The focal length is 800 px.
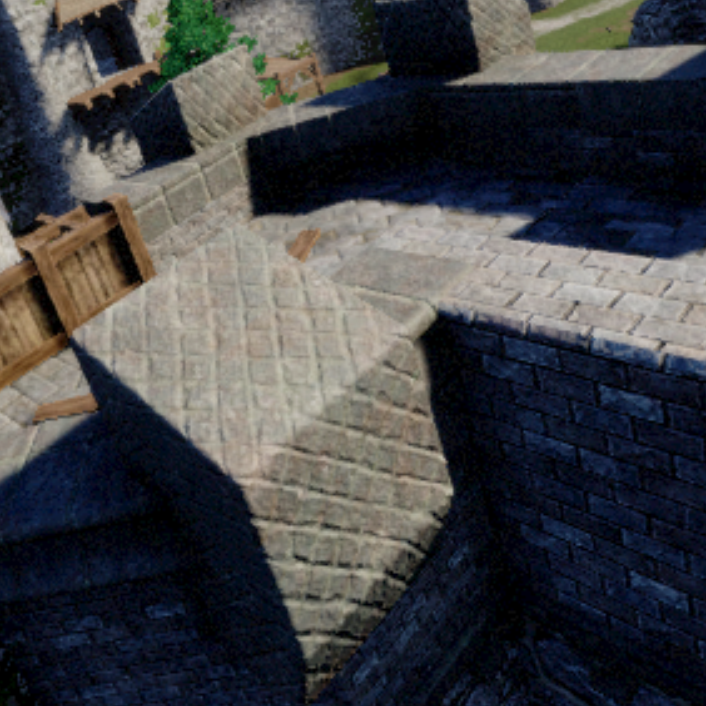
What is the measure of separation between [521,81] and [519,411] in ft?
15.1

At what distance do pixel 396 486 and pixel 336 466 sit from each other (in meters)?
0.55

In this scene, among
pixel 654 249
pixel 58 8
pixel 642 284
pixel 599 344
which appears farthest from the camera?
pixel 58 8

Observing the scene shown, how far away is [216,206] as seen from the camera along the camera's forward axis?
31.7 feet

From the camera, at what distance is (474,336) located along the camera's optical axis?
18.2ft

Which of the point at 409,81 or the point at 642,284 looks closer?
the point at 642,284

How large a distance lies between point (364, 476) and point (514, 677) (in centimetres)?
496

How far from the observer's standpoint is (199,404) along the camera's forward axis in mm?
4056

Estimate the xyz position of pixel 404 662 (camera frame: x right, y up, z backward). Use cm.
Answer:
(28, -207, -618)

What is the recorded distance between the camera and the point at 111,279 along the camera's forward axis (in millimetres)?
8720

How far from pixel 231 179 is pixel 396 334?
5.85m

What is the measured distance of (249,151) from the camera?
983 centimetres

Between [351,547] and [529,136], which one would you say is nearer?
[351,547]

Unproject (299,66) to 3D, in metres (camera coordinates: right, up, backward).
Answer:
(-2.96, 16.14, -43.37)

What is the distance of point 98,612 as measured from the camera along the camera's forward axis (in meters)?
5.21

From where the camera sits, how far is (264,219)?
10064mm

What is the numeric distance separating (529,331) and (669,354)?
79cm

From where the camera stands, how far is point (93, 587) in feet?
15.7

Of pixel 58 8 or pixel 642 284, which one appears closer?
pixel 642 284

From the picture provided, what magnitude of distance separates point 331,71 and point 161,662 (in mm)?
49977

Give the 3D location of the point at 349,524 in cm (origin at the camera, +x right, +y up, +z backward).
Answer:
(-6, -86, -448)

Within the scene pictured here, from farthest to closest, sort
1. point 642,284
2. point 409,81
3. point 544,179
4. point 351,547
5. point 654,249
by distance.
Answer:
1. point 409,81
2. point 544,179
3. point 654,249
4. point 642,284
5. point 351,547

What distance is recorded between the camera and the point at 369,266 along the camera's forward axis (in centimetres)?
620
